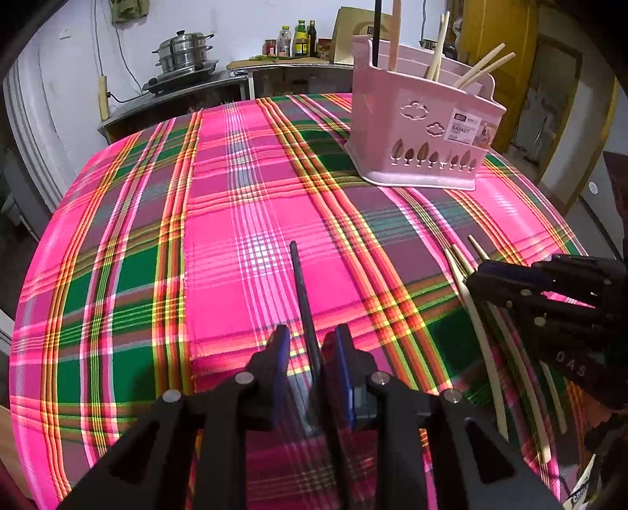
Prompt: Measure how far pixel <305, 427> and pixel <176, 368> are from each other. Use cm.
Response: 7.6 centimeters

Prompt: Determine the additional camera distance of pixel <149, 212> over pixel <262, 281>. Use cm.
Response: 4.0 centimeters

Prompt: How far into the scene is pixel <305, 427>, counting from the camera (cm)?
Response: 9.9 centimeters

Prompt: How far is pixel <176, 368> from where the picture was taken (cm)?
Response: 11.2 centimeters

Prompt: What is the depth value of pixel <484, 133> (cm)?
Response: 16.4 centimeters

Prompt: Tell me the depth offset from pixel <252, 365> to pixel <241, 137>. Use cm.
Response: 18.2 centimeters

Prompt: Tell me the distance between pixel <252, 365> and pixel <149, 212>. Use cm.
Response: 18.5 centimeters

Prompt: What distance is there between pixel <262, 281> and pixel <484, 133> (cm)?
Response: 24.6 centimeters

